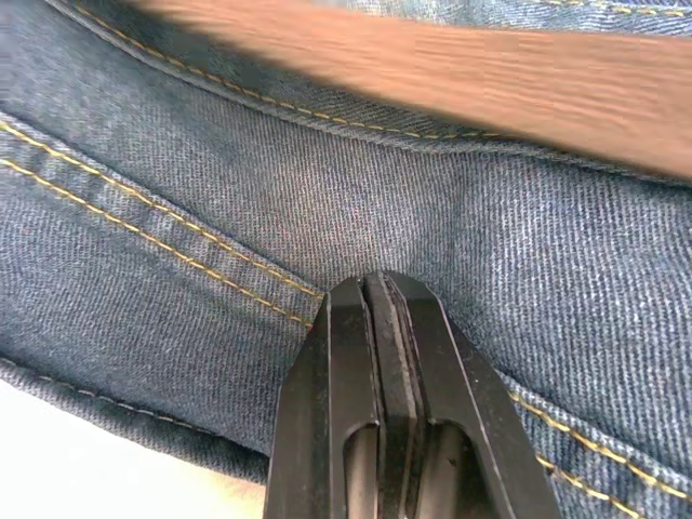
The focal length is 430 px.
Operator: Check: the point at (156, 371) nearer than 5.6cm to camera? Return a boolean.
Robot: False
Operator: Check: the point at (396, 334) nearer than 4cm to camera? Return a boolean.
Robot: False
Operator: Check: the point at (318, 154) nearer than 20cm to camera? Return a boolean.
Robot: True
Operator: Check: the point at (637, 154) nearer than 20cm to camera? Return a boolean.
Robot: True
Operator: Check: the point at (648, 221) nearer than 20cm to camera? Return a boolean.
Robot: True
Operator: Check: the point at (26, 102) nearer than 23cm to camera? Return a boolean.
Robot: True
